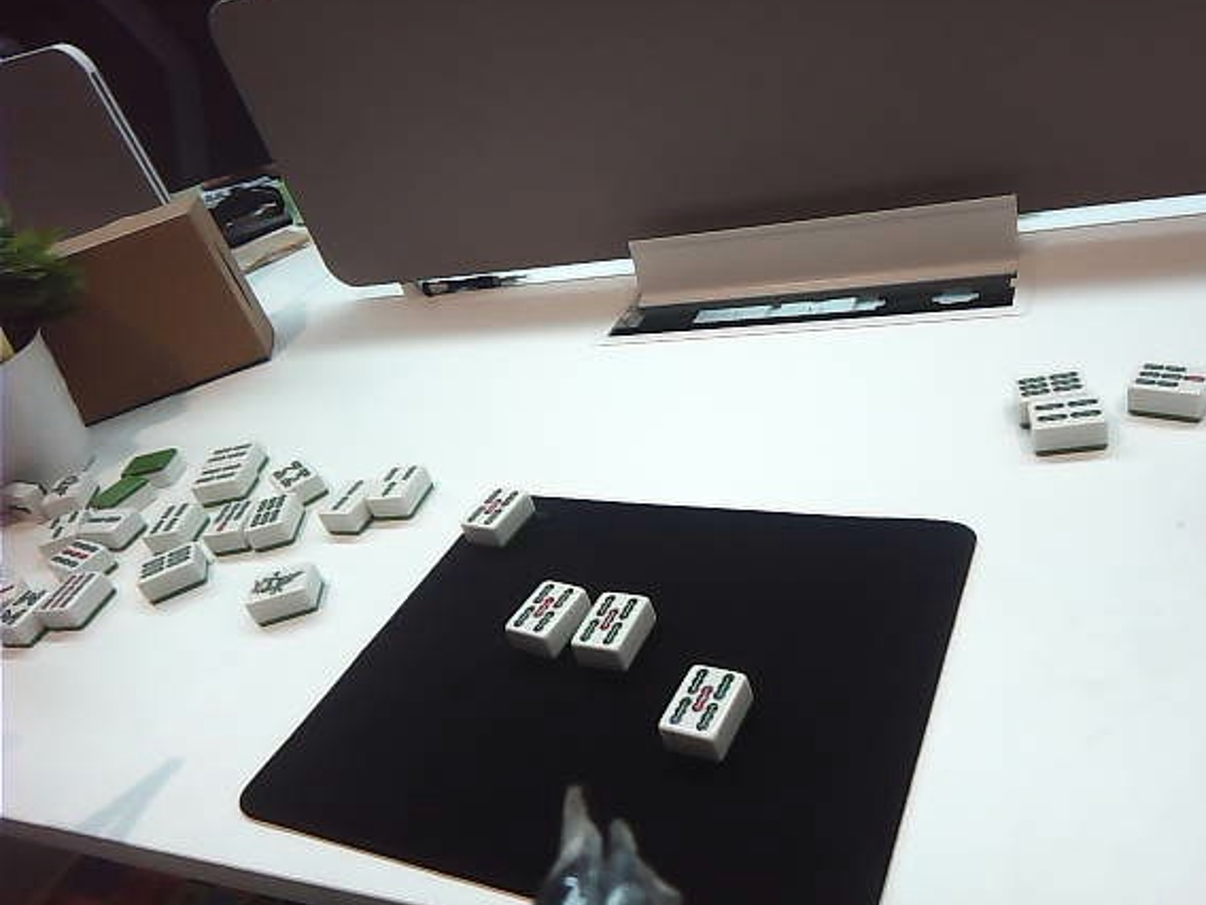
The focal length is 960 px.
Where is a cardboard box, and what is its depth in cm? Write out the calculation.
Pixel: (166, 319)
Opposite edges: (118, 222), (179, 390)
Apparent size = √((179 − 118)² + (390 − 222)²) = 179 px
True size ≈ 18.7 cm
Distance from the camera = focal length × true size ÷ apparent size = 960 × 18.7 ÷ 179 = 100.3 cm
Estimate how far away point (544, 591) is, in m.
0.602
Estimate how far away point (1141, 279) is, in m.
0.774
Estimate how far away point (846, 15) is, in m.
0.806
